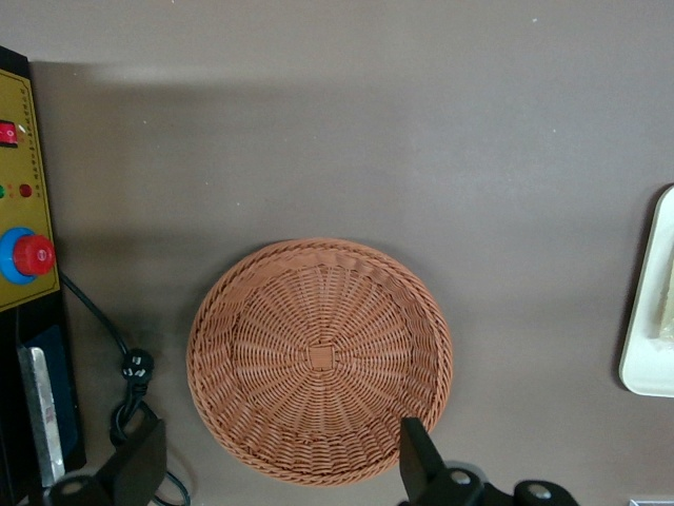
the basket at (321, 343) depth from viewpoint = 48.9 cm
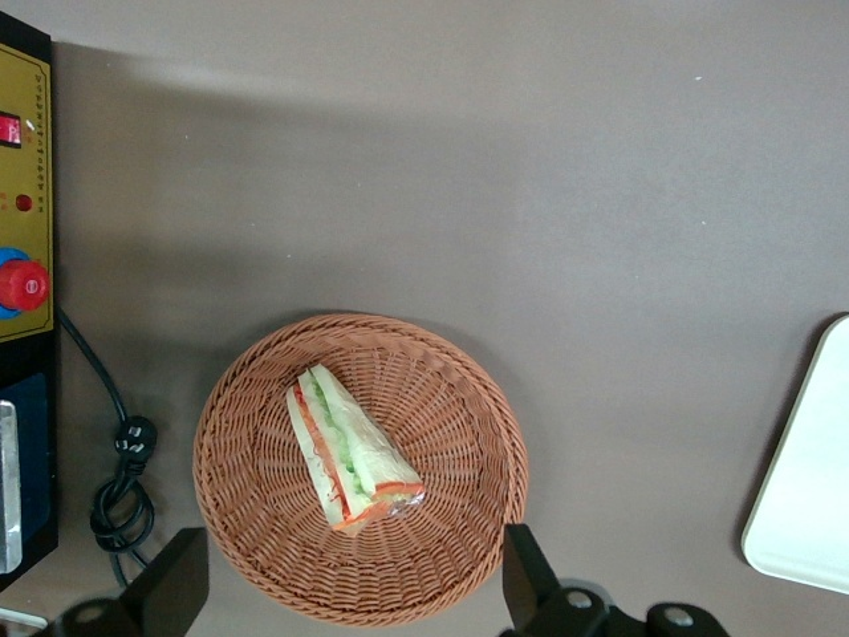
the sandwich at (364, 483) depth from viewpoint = 38.0 cm
